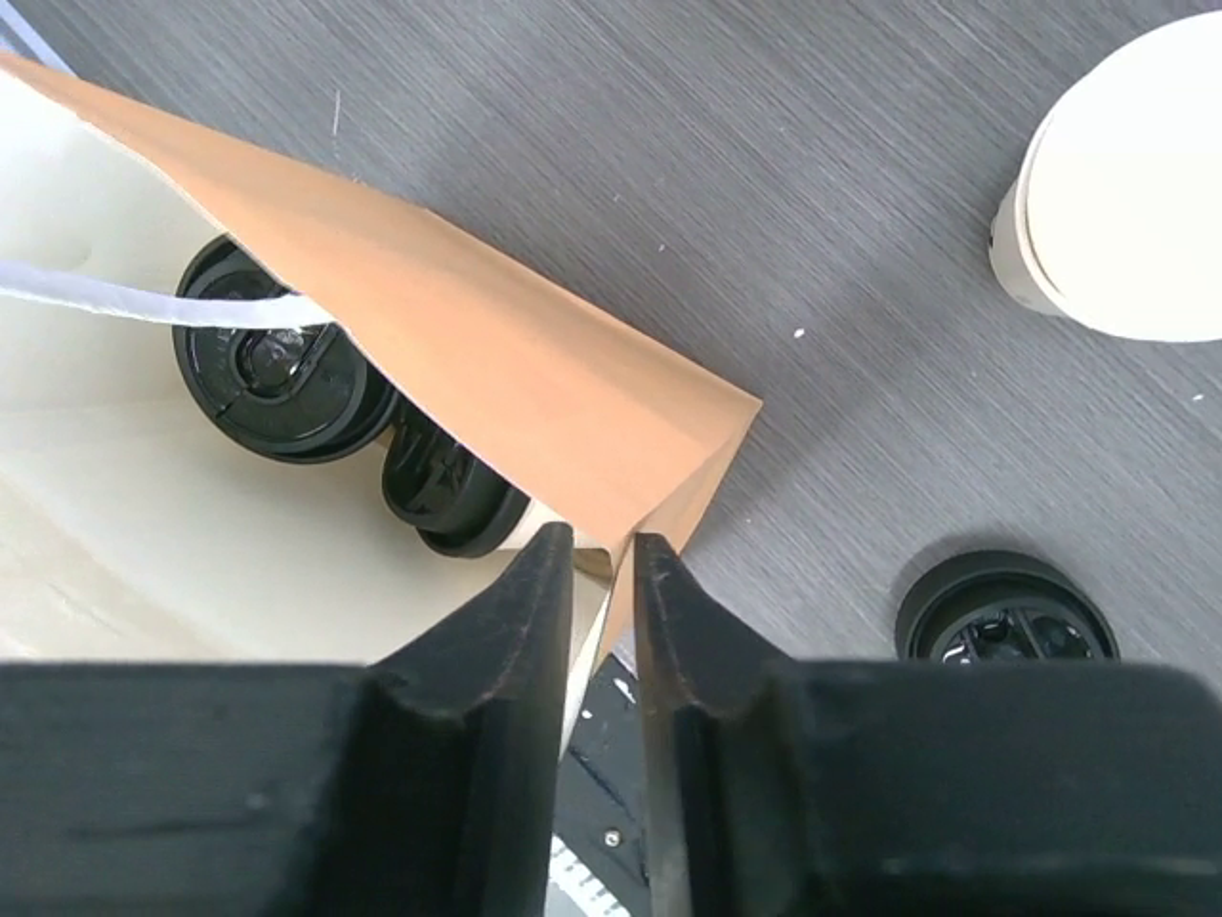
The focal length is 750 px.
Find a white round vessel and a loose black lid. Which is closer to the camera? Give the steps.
White round vessel: at (1127, 191), depth ~ 21.2 cm
Loose black lid: at (1003, 616), depth ~ 31.6 cm
Compare the depths: 21.2 < 31.6
Closer: white round vessel
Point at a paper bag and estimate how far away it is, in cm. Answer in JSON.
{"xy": [518, 365], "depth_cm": 16.3}
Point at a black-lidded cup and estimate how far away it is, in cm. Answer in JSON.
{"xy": [279, 373], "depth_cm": 26.4}
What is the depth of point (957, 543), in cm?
35.8
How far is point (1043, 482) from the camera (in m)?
0.344
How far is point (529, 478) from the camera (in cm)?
12.5
